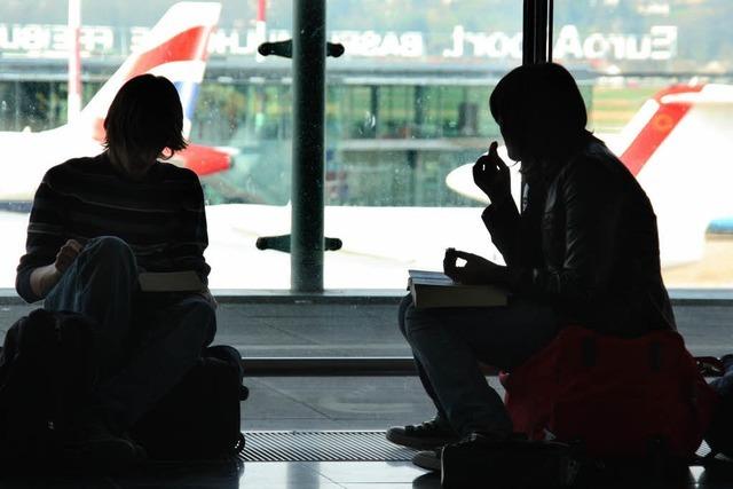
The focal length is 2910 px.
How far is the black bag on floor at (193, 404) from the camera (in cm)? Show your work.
Edge pixels: (211, 345), (211, 458)
Actual size ≈ 28.3 cm
Size in pixels = 458 - 345 = 113 px
Depth = focal length · actual size / size in pixels = 2910 · 28.3 / 113 = 728.8 cm
